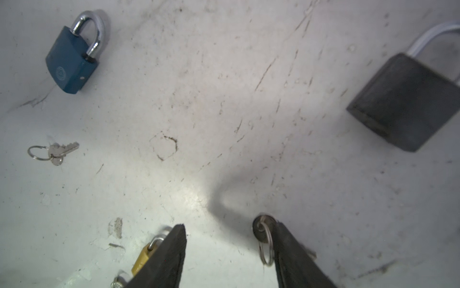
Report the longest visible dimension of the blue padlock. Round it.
~6 cm
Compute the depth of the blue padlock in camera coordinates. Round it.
~13 cm
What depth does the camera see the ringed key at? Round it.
~10 cm
